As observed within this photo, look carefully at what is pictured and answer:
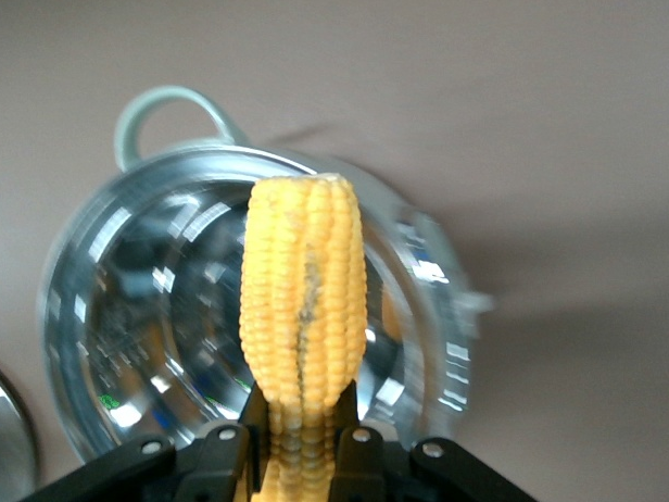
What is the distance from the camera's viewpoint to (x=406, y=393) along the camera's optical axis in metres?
0.21

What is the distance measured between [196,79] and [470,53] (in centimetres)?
22.2

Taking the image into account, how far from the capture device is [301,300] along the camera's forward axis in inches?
5.58

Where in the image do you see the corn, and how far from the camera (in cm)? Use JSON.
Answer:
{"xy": [301, 303], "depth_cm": 14.2}

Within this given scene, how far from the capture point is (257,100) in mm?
343

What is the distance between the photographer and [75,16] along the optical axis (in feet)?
1.23

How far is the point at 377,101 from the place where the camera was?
320 mm

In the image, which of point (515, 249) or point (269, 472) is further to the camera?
point (515, 249)

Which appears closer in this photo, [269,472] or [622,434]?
[269,472]

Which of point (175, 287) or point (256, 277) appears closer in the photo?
point (256, 277)

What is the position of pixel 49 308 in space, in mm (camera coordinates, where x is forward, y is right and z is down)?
(235, -161, 32)

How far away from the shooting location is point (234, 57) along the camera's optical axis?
1.126ft

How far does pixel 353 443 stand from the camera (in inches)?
4.45

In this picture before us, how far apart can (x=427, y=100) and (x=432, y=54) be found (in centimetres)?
3.3

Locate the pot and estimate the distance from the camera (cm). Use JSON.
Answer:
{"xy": [148, 315], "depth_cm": 27.8}

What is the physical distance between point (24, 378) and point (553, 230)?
52.7 centimetres

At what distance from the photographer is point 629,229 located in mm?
290

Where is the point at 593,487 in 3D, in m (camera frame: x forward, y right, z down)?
(0.319, 0.199, 0.181)

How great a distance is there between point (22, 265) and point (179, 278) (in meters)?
0.25
